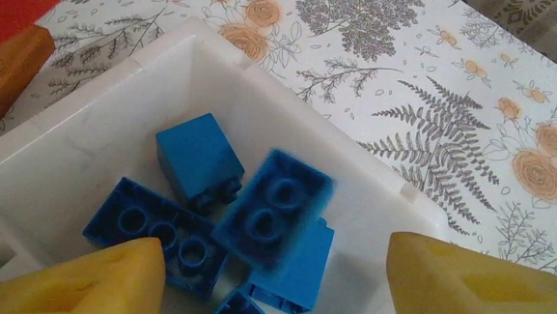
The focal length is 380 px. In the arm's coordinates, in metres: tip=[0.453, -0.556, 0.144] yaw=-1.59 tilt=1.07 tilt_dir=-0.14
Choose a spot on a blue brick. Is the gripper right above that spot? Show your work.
Blue brick: pixel (275, 208)
Going straight down, the gripper lands at: (239, 299)
Error right in the picture ~ 0.009 m
Error up in the picture ~ 0.029 m
Picture right, in the arm's axes = (cos(yaw), sin(yaw)) = (cos(-1.59), sin(-1.59)) = (-0.019, -1.000)
Picture up, in the arm's axes = (-sin(yaw), cos(yaw)) = (1.000, -0.019)
Move = error right * picture right + error up * picture up = 0.009 * (-0.019, -1.000) + 0.029 * (1.000, -0.019) = (0.029, -0.010) m
New position = tip + move = (0.453, -0.556) + (0.029, -0.010) = (0.482, -0.566) m
Distance to move = sqrt(0.029**2 + (-0.010)**2) = 0.031 m
Lined up (within 0.02 m)? 0.031 >= 0.02, so no
